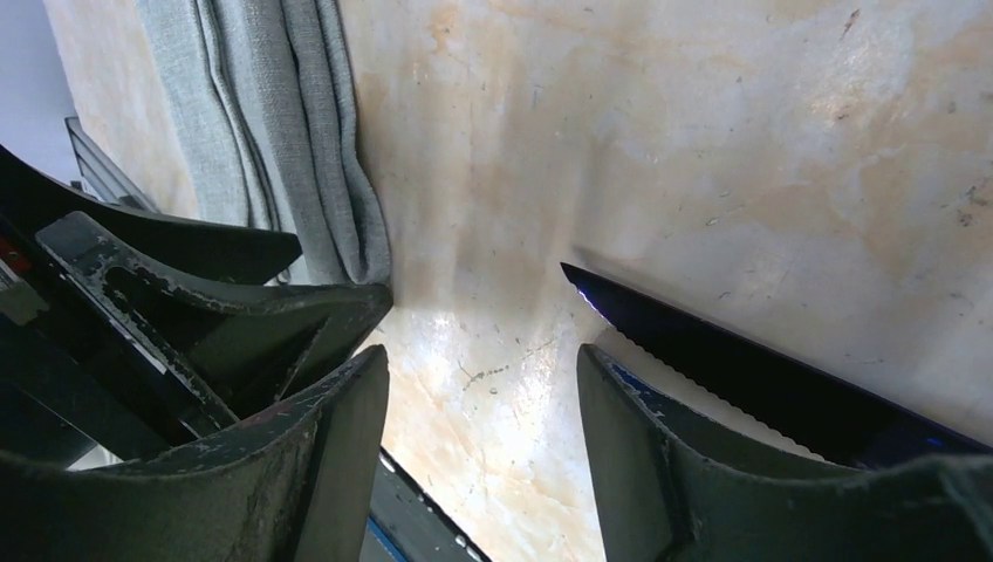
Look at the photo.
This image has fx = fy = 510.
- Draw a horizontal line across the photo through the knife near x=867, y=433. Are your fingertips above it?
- Yes.
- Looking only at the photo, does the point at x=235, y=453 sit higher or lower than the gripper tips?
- In the photo, the point at x=235, y=453 appears lower than the gripper tips.
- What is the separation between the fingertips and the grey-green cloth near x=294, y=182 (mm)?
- Something like 112 millimeters.
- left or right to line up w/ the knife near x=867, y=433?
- Hmm, right.
